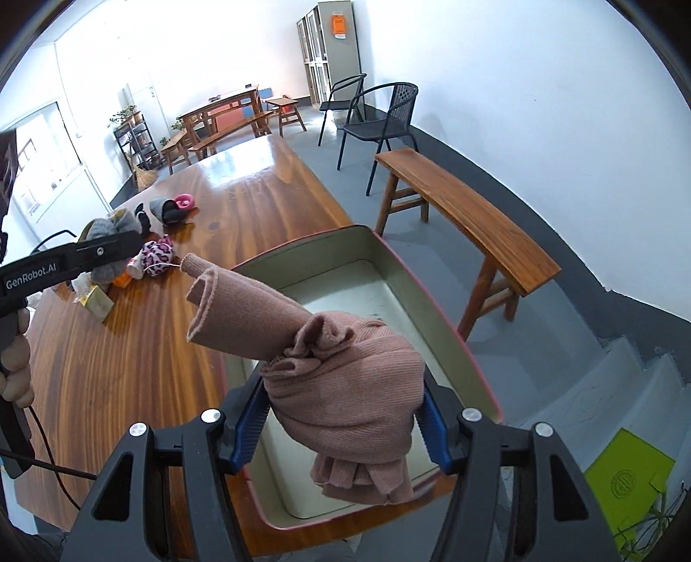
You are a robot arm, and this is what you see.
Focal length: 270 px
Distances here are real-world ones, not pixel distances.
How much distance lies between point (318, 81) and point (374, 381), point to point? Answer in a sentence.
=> I get 438.9 cm.
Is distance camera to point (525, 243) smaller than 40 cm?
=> no
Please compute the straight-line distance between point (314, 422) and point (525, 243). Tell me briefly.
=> Looks like 93.6 cm.
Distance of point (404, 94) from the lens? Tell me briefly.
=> 150.1 cm, roughly.
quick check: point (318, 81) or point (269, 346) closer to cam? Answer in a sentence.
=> Point (269, 346) is nearer.
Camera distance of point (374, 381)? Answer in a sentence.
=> It's roughly 8.5 cm from the lens.
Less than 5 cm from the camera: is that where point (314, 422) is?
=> no
